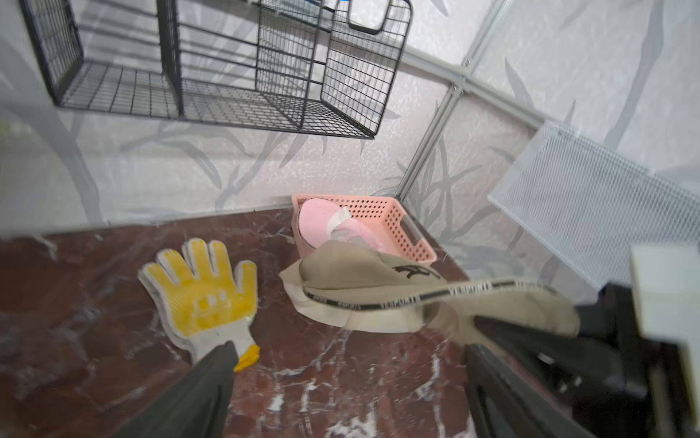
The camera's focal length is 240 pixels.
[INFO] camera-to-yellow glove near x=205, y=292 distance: 39.5 cm
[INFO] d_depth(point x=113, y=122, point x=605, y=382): 23.9 cm
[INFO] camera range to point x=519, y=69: 60.5 cm
